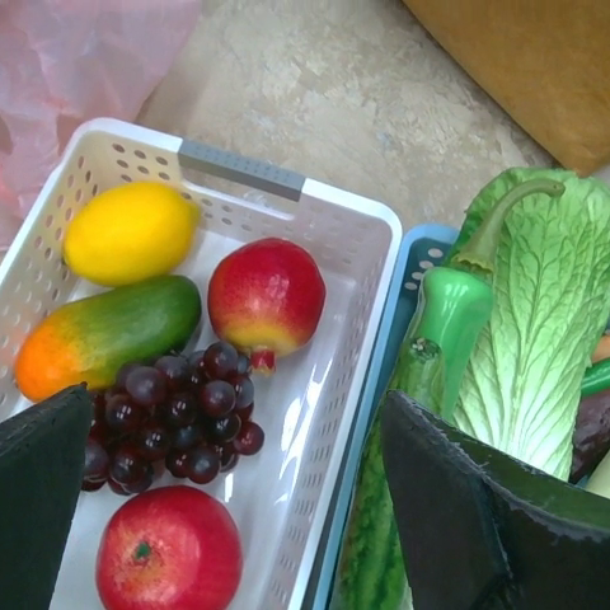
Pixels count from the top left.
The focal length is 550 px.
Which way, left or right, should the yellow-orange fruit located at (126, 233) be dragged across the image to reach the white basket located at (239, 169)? right
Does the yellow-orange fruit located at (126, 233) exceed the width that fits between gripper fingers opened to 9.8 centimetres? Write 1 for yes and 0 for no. 0
